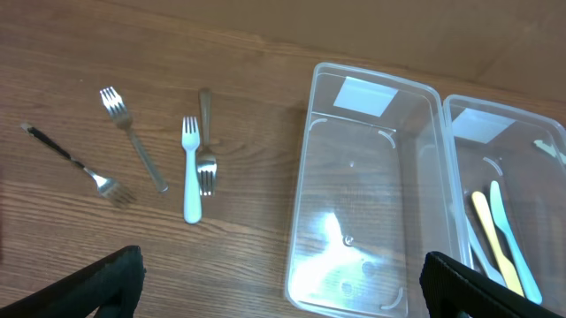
Relative to my fingers, the white plastic fork near (x=191, y=172) is on my left.
Relative to my fingers, the metal fork near (x=133, y=137) is on my left.
Relative to my fingers, the black-handled fork near (x=76, y=163) is on my left.
The approach-axis offset between the TCP and the white plastic fork near (x=191, y=172) is 27.3 cm.
